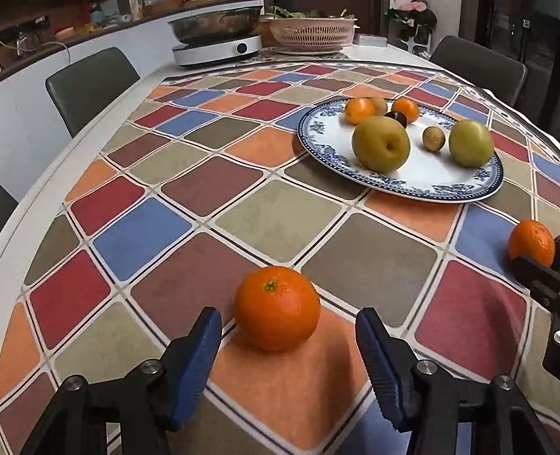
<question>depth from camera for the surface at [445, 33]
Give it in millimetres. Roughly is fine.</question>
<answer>1356 millimeters</answer>
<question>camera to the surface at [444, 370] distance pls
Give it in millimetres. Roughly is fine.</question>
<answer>67 millimeters</answer>
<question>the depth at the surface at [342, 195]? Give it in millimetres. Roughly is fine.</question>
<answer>209 millimeters</answer>
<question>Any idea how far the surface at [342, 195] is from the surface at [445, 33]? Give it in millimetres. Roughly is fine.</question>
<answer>2075 millimeters</answer>
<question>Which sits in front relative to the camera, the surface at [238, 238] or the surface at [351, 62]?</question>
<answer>the surface at [238, 238]</answer>
